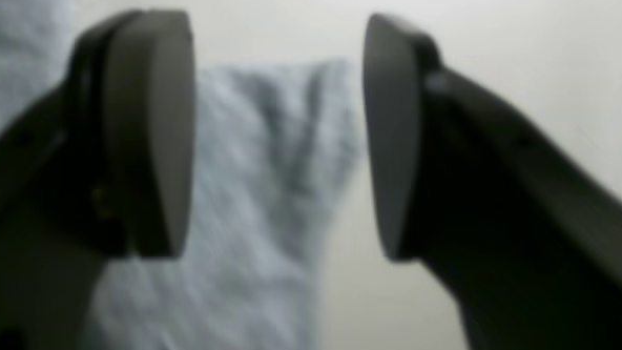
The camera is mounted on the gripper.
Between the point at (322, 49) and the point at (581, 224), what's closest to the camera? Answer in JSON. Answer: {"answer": "point at (581, 224)"}
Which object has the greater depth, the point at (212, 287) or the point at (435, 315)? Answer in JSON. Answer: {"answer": "point at (435, 315)"}
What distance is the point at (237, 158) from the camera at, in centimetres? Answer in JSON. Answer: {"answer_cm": 20.6}
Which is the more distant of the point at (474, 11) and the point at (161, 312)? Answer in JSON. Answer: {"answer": "point at (474, 11)"}
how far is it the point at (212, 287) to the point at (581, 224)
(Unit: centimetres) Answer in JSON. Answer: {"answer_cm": 16.0}
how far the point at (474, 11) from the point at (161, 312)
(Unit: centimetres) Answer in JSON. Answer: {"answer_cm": 16.9}
